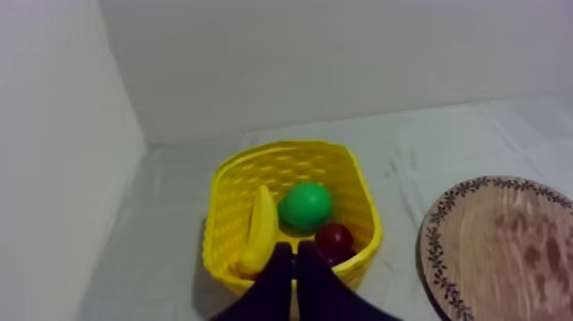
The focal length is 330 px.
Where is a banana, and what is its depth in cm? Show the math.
Position in the image: (263, 230)
Edge pixels: (250, 229), (276, 236)
Size in pixels = √((276 - 250)² + (236 - 229)²) = 27 px
Actual size ≈ 3.6 cm
Distance = focal length · actual size / size in pixels = 330 · 3.6 / 27 = 44.0 cm
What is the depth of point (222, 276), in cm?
28.1
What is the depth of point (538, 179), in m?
0.452
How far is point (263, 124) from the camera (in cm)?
71.2
